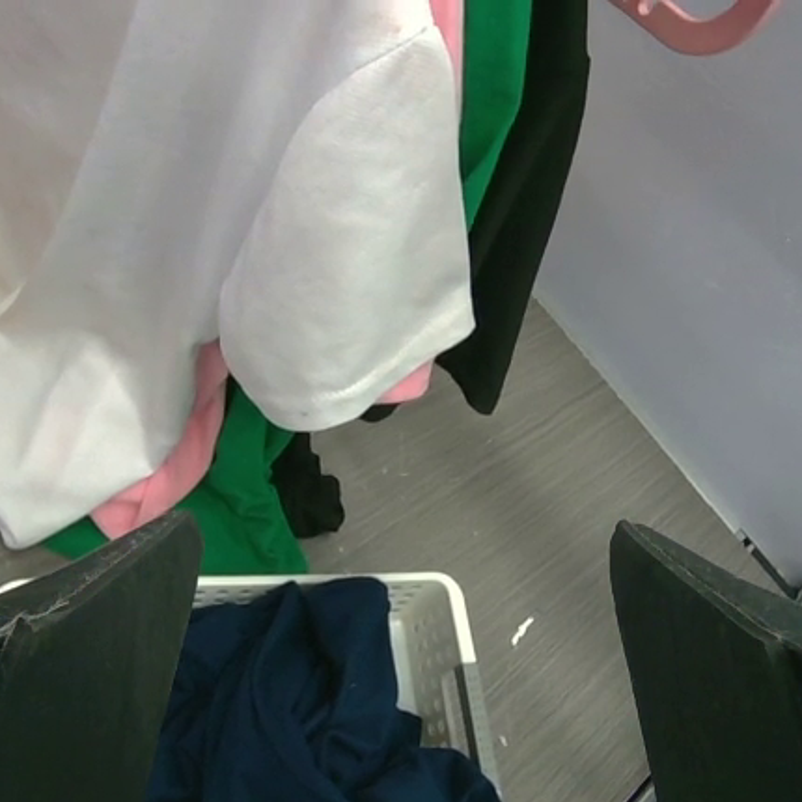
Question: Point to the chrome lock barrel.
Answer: not in the image

